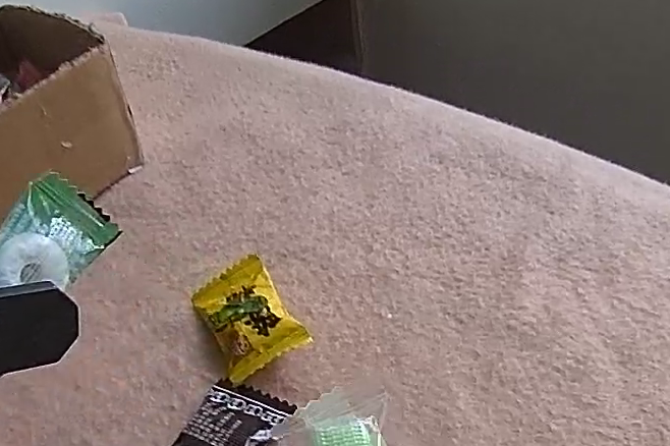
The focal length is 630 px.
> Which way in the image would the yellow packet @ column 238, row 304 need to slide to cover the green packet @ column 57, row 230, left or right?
left
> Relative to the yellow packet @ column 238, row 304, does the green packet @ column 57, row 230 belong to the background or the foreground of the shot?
the foreground
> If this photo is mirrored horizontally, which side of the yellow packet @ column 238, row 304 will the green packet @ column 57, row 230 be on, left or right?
right
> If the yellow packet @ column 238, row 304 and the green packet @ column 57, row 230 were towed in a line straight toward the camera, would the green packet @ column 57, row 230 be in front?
yes
